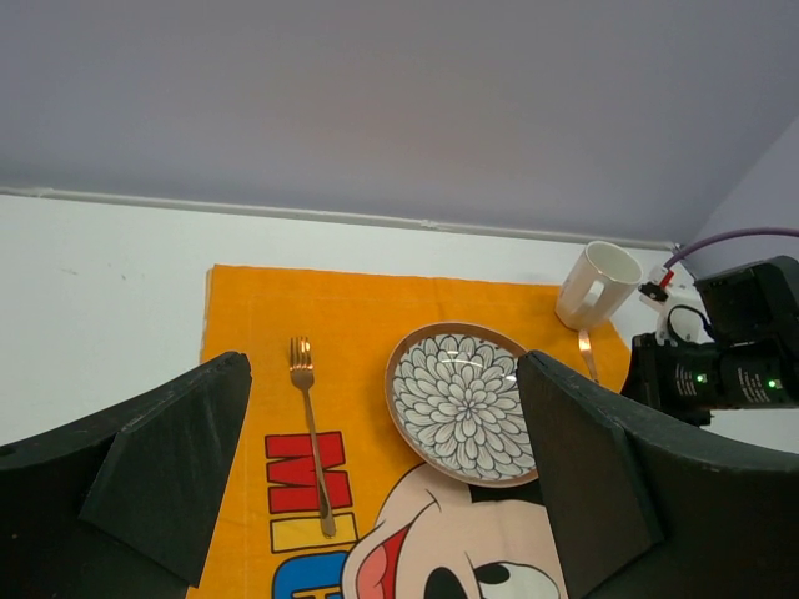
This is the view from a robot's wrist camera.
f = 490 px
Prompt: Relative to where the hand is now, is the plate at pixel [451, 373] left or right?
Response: Right.

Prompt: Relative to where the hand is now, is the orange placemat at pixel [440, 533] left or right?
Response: Right.

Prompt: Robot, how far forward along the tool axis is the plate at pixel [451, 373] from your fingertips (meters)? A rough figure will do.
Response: Around 0.22 meters.

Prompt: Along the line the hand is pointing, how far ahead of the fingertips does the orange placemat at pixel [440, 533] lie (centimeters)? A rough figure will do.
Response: Around 4 centimeters.

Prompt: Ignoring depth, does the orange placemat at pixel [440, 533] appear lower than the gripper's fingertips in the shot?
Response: Yes.

